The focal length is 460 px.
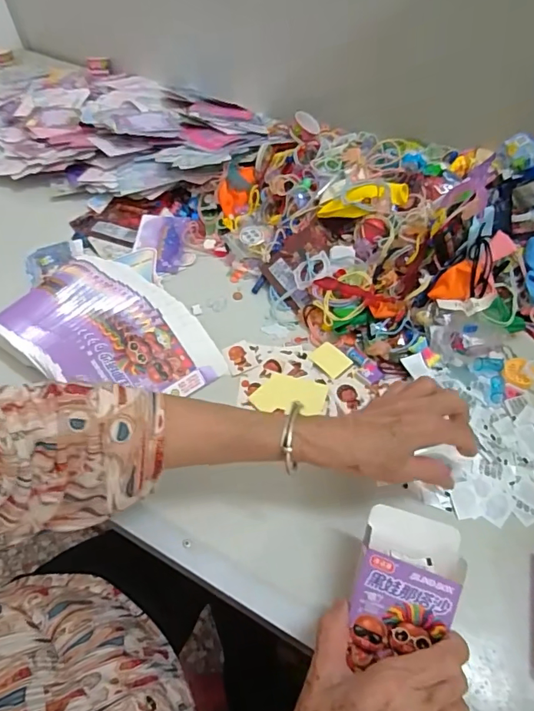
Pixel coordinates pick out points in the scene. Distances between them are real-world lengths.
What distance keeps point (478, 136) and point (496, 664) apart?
2.108 feet

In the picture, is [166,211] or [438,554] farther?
[166,211]

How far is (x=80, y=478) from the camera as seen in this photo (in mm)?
326

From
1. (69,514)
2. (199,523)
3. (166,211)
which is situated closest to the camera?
(69,514)

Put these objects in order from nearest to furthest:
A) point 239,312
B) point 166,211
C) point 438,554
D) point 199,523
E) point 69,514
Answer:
point 438,554, point 69,514, point 199,523, point 239,312, point 166,211

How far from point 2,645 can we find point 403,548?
26.3cm

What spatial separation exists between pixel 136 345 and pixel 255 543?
0.745ft

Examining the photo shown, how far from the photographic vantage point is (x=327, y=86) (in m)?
0.703

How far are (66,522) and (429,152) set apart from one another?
2.028ft

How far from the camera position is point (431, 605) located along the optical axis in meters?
0.292

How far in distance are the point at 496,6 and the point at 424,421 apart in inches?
19.72

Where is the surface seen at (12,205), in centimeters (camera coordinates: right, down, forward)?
(-39.4, -22.3, 75.3)

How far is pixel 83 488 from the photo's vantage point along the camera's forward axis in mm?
329

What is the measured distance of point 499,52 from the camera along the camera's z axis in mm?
595

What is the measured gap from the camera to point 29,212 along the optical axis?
75.8 centimetres

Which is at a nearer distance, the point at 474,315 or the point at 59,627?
the point at 59,627

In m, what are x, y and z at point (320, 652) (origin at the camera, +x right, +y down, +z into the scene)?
(0.035, 0.196, 0.282)

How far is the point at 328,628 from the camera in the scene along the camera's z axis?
297 mm

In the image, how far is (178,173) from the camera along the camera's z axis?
63.1 centimetres

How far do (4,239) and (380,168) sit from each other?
579mm

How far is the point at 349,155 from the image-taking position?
58.6 centimetres

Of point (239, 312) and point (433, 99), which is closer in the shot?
point (239, 312)

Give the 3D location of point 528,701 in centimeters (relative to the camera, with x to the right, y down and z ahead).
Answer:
(19.0, 25.3, 30.6)
